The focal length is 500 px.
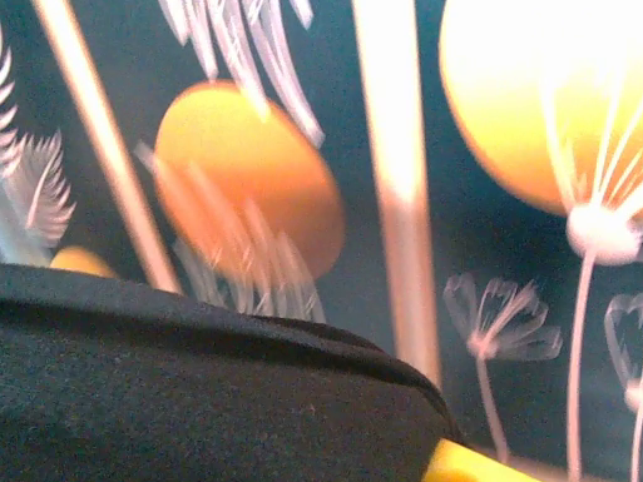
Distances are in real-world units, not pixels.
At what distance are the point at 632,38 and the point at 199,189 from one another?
1.352 ft

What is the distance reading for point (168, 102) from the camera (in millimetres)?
503

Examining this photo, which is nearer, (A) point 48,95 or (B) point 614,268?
(B) point 614,268

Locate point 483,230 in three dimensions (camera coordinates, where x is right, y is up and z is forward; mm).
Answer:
(137, 8, 412)

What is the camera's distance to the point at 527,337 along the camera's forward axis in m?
0.444

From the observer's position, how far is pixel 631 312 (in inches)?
15.19

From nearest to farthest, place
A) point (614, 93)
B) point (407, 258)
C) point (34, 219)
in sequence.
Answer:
point (614, 93), point (407, 258), point (34, 219)

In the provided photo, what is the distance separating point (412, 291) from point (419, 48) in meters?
0.223

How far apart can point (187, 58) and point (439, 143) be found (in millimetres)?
245

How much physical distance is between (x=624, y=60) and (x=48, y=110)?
0.588 m

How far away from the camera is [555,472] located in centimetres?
50.8

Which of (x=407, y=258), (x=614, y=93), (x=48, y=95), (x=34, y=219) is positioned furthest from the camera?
(x=34, y=219)

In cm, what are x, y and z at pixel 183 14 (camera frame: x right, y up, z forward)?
(-12.0, 19.7, 44.4)

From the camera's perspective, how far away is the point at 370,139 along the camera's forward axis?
1.378ft

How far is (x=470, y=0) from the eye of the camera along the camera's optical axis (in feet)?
1.093

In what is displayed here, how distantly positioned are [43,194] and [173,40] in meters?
0.354

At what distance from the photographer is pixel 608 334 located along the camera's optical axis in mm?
404

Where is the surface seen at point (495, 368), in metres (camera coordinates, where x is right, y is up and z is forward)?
(0.173, -0.127, 0.478)

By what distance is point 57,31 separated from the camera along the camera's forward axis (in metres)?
0.526

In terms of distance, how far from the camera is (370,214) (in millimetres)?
458

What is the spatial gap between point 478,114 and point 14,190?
2.144ft

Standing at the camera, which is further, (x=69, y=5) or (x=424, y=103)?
(x=69, y=5)

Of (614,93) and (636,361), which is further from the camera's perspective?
(636,361)
